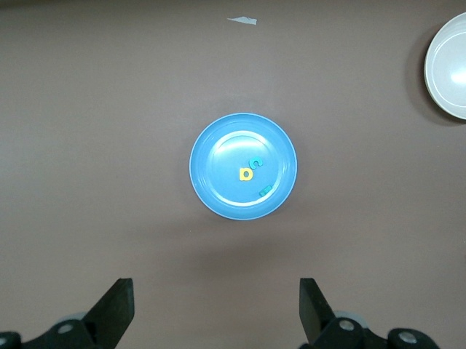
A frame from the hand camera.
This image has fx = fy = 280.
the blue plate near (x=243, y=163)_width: 0.20 metres
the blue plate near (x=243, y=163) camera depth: 0.54 metres
